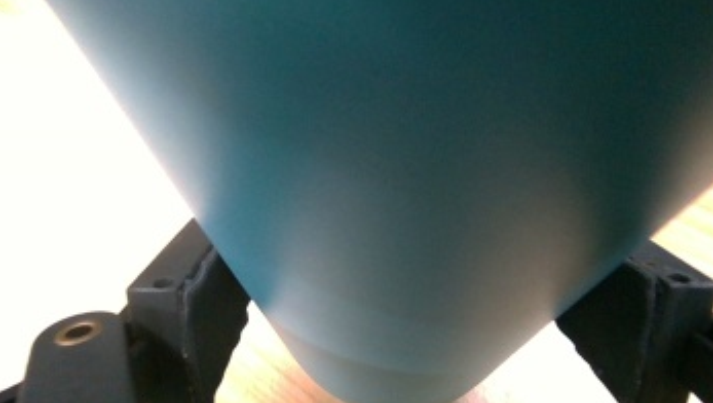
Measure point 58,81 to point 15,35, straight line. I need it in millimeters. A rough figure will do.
66
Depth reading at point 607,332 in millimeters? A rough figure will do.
77
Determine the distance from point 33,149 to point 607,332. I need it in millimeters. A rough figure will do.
233
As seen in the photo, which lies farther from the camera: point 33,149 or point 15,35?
point 15,35
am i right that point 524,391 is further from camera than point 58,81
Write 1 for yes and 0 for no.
0
